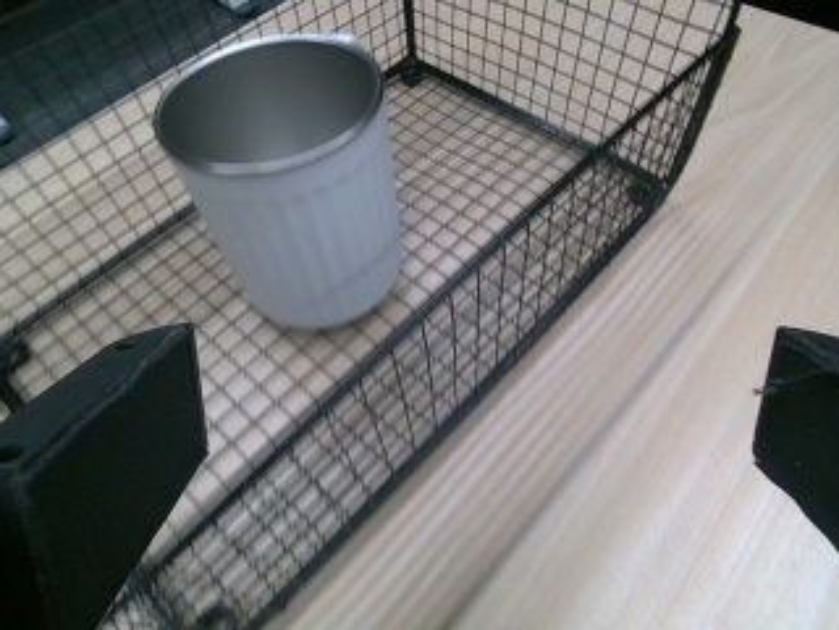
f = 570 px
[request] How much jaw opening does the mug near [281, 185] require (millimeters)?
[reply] 78 millimeters
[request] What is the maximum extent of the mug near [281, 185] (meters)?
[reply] 0.123 meters
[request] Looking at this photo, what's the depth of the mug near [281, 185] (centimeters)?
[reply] 19.4 centimeters
